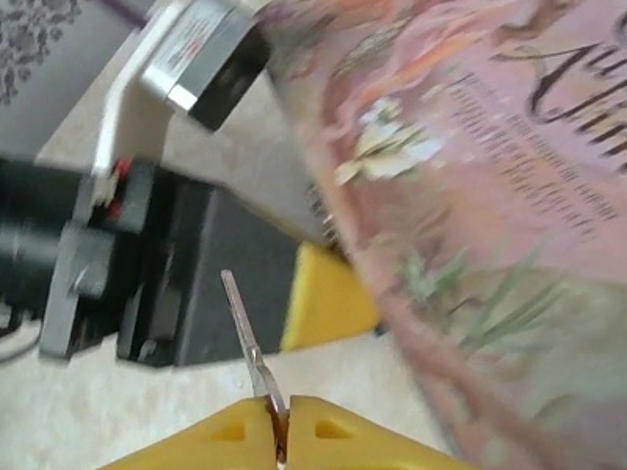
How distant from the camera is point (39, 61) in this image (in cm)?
67.6

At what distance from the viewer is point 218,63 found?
20.5cm

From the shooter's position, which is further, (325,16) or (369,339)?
(369,339)

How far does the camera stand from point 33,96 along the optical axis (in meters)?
0.684

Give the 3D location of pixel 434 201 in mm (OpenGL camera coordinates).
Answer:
(33, 9, -173)

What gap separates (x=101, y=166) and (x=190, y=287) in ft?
0.165

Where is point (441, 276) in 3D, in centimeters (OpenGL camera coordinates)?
(3.2, -1.0, -15.9)

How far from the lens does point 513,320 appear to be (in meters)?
0.144

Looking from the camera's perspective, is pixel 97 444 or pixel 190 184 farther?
pixel 97 444

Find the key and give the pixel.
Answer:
(250, 336)

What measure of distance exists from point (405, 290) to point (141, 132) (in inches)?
4.43

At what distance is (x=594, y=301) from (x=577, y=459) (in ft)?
0.109

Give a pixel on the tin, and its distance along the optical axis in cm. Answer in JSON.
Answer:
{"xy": [554, 132], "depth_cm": 16.7}

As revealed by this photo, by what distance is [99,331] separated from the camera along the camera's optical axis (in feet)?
0.632

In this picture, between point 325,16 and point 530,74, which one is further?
point 325,16

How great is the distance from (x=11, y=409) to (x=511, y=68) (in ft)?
1.315

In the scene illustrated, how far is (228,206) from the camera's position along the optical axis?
19.2 cm

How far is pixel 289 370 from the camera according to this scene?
12.16 inches

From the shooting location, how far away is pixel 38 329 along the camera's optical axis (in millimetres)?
460
